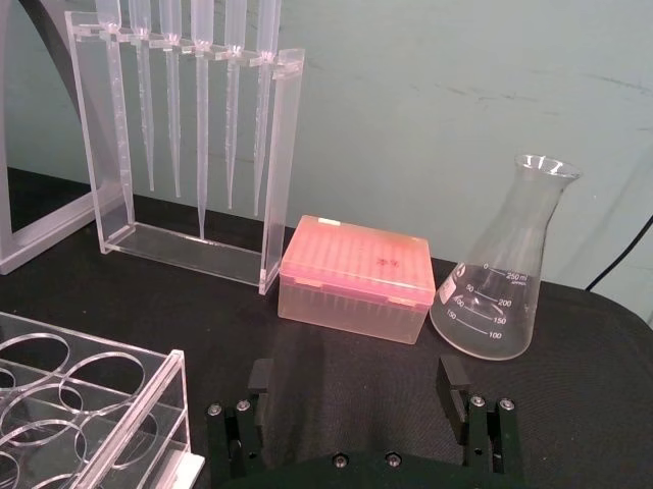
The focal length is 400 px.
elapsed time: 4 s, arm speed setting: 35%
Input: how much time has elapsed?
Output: 4 seconds
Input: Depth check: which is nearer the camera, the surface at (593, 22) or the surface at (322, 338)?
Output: the surface at (322, 338)
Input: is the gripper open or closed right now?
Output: the gripper is open, with its two fingers spread apart.
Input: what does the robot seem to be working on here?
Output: it looks like some kind of lab equipment handling, though nothing has been picked up yet.
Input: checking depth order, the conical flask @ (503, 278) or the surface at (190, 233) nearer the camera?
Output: the conical flask @ (503, 278)
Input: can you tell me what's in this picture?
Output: a dark tabletop holds a clear stand of pipettes, a box with a pink lid, a glass flask and a clear rack with round holes, with black gripper fingers at the bottom edge.
